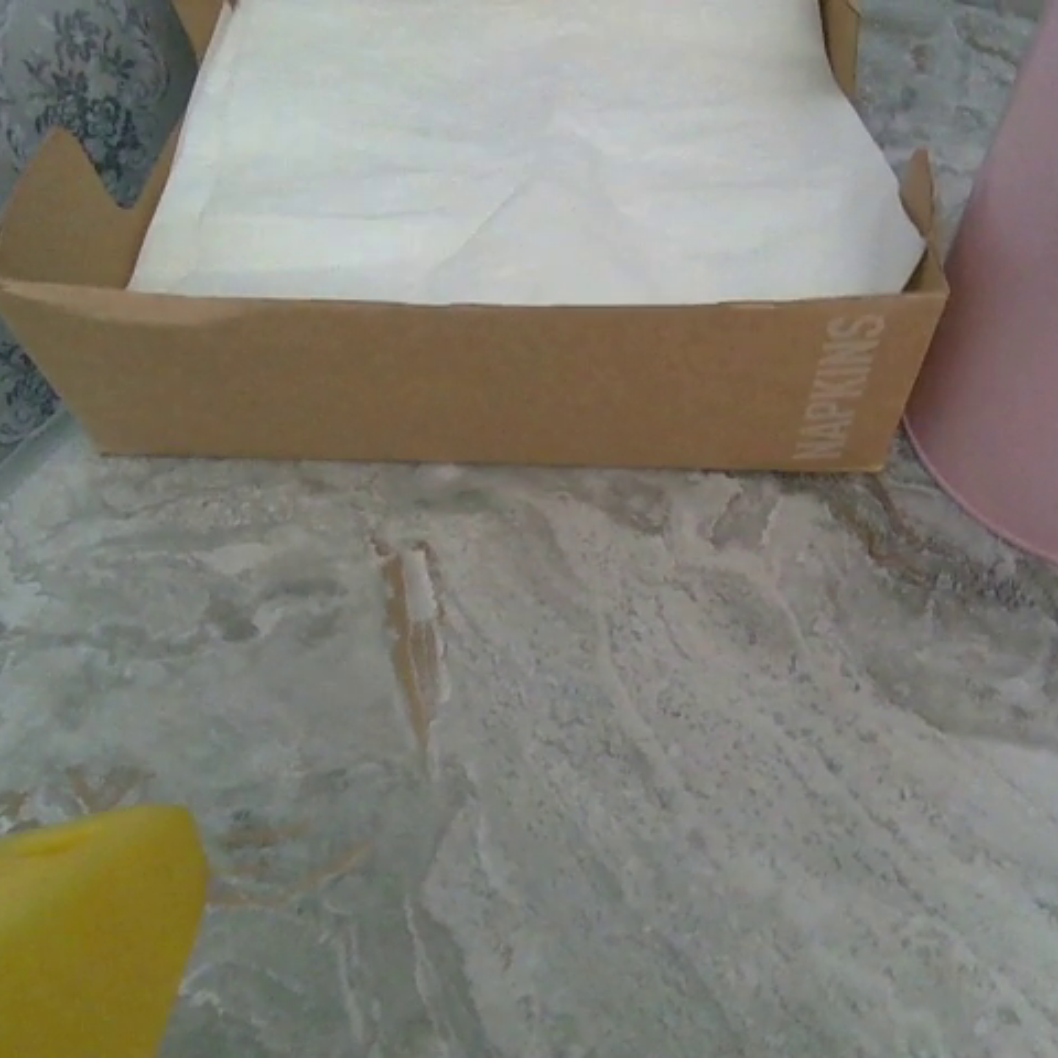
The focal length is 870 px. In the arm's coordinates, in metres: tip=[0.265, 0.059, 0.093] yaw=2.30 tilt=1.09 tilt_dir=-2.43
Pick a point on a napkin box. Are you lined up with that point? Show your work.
Napkin box: at (468, 382)
Where the gripper would land if lowered vertically: (622, 984)
Offset right in the picture ≈ -0.036 m
Offset up in the picture ≈ 0.116 m
Picture right, in the arm's axes = (cos(yaw), sin(yaw)) = (cos(2.30), sin(2.30)) = (-0.666, 0.746)
Picture up, in the arm's axes = (-sin(yaw), cos(yaw)) = (-0.746, -0.666)
Move = offset right × picture right + offset up × picture up = -0.036 × (-0.666, 0.746) + 0.116 × (-0.746, -0.666) = (-0.063, -0.104) m
New position = tip + move = (0.265, 0.059) + (-0.063, -0.104) = (0.202, -0.045) m
Length of the move = √((-0.063)² + (-0.104)²) = 0.122 m
Lined up (within 0.02 m)? 0.122 ≥ 0.02, so no
